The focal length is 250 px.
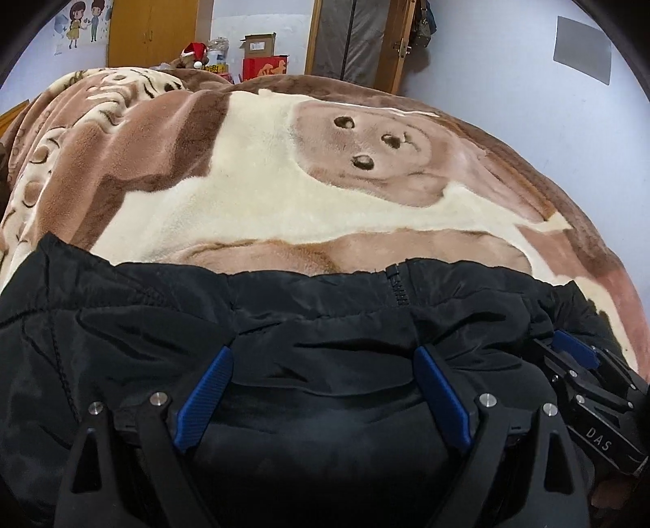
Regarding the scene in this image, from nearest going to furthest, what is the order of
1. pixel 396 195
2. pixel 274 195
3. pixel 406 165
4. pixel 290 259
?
pixel 290 259, pixel 274 195, pixel 396 195, pixel 406 165

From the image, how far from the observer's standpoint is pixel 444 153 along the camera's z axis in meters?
0.345

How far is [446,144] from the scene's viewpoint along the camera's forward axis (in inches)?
14.13

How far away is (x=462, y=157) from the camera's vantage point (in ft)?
1.166

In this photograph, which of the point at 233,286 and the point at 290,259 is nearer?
the point at 233,286

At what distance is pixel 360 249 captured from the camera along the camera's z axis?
21.4 centimetres

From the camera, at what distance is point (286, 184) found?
0.264 m

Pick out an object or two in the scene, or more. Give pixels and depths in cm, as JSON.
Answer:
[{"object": "blanket", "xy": [264, 195], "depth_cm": 24.6}]

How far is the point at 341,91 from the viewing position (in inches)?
28.04

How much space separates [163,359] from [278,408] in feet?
0.205

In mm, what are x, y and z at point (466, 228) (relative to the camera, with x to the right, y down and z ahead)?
(170, -59, 256)

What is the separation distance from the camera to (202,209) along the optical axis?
8.56 inches

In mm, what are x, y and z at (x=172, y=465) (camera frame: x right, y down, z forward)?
(-38, 47, 41)

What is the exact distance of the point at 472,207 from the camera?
28.4 cm

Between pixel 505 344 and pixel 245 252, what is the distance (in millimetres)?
198

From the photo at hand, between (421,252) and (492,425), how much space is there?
189 mm

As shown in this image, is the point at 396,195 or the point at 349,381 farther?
the point at 396,195

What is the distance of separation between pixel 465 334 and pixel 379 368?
5.2 centimetres
